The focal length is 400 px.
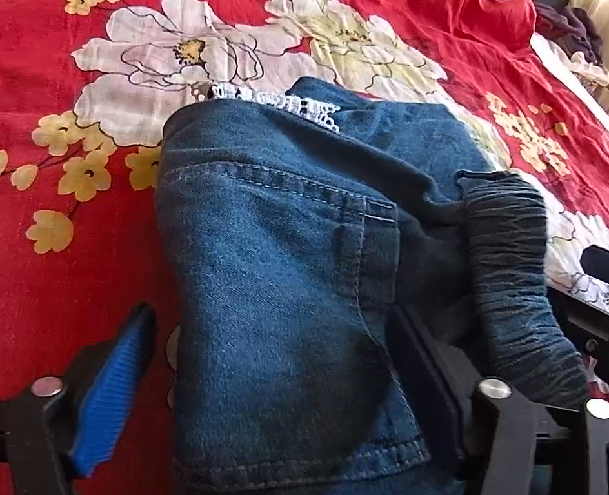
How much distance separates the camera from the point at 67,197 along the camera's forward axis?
0.151 metres

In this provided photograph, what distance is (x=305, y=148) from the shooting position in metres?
0.147

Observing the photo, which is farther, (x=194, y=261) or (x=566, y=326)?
(x=566, y=326)

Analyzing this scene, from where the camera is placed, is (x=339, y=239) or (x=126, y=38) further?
(x=126, y=38)

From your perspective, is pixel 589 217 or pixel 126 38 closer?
pixel 126 38

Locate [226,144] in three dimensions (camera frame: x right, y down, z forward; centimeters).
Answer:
(-2.6, -3.5, 13.1)

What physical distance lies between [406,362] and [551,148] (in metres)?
0.317

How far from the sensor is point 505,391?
0.235ft

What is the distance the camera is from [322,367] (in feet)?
0.345

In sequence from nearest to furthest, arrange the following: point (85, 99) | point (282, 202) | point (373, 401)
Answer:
point (373, 401) < point (282, 202) < point (85, 99)

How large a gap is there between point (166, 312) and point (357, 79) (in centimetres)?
20.1

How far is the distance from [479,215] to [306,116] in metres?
0.080

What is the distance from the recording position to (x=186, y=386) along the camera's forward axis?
9.2cm

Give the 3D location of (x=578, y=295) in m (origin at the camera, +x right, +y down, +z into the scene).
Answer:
(0.165, 0.032, 0.197)

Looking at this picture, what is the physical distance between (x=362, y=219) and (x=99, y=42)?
0.193 metres

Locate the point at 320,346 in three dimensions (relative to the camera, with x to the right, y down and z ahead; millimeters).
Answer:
(5, 28, 109)

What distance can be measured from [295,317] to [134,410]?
0.213 ft

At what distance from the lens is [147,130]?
0.179m

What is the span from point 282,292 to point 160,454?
0.224 ft

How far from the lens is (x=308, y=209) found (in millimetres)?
131

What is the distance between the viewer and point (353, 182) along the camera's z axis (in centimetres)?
14.3

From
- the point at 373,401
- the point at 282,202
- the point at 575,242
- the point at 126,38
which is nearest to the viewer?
the point at 373,401

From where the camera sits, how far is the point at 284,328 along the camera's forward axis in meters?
0.108
